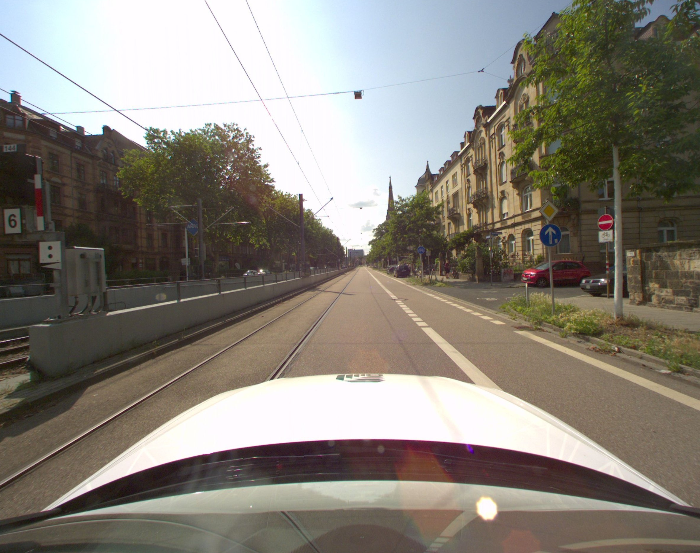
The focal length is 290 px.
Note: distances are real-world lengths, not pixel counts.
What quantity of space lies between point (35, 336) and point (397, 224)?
73.6 ft

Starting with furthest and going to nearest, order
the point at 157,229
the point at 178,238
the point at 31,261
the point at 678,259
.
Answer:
1. the point at 178,238
2. the point at 157,229
3. the point at 31,261
4. the point at 678,259

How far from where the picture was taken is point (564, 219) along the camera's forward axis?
21.0 metres

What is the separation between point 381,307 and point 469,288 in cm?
959

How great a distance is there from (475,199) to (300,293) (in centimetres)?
2508

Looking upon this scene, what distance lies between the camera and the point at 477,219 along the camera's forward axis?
113 feet

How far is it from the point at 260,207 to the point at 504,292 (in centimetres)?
3407

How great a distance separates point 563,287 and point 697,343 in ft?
44.6

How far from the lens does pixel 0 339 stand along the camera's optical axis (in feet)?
30.5

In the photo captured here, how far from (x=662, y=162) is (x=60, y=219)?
148ft

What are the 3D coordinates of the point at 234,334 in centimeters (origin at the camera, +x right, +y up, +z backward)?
(-275, -135, -696)

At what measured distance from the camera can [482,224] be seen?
33.4 meters

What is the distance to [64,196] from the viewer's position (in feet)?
103

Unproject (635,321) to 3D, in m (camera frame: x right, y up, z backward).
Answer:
(5.81, -0.90, -5.78)

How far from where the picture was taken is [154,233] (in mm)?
45076

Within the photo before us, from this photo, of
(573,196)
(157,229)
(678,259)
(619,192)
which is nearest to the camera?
(619,192)

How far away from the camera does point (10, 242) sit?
27.2 meters

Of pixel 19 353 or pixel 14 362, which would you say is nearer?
pixel 14 362

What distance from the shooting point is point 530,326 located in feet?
22.6

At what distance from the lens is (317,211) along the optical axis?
71.2ft

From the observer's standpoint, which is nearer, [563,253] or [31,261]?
[563,253]

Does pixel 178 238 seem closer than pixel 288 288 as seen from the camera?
No

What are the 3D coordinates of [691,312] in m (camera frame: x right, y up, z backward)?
(8.63, -0.89, -7.13)
